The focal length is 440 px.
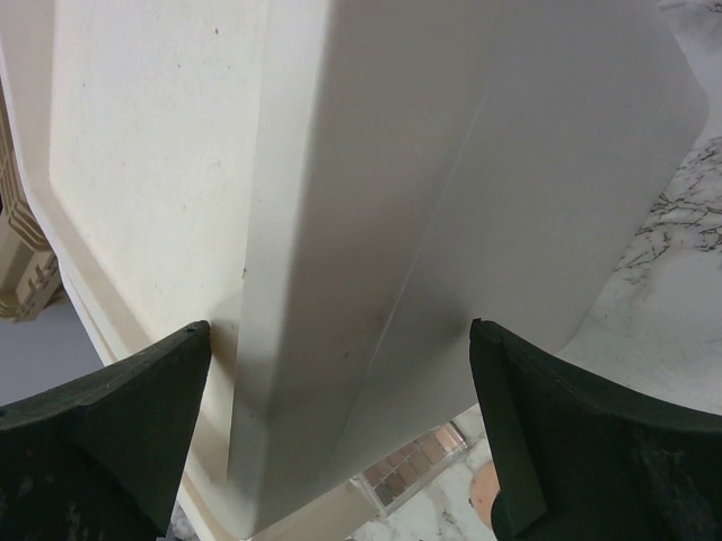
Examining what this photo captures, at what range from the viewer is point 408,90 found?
0.245 feet

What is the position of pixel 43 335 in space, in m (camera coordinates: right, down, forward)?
(-0.563, 0.108, 0.766)

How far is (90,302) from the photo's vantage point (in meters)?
0.203

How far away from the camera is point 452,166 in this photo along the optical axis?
0.312 feet

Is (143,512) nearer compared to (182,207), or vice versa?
(143,512)

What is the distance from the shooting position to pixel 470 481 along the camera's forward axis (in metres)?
0.354

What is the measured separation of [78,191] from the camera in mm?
231

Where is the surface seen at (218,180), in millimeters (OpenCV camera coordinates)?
(-45, -28, 135)

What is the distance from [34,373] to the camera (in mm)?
745

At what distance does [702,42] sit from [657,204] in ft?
0.295

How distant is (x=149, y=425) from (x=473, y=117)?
0.098 metres

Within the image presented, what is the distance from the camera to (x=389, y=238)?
9.2 cm

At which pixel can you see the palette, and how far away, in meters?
(412, 464), 0.401 meters

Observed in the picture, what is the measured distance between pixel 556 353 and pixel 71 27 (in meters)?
0.342

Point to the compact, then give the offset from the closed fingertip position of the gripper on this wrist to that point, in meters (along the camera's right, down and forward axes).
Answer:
(485, 496), offset (0.099, 0.152, 0.188)

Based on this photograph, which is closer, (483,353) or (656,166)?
(483,353)

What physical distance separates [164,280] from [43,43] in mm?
171

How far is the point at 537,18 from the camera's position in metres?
0.092

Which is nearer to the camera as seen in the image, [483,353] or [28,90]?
[483,353]
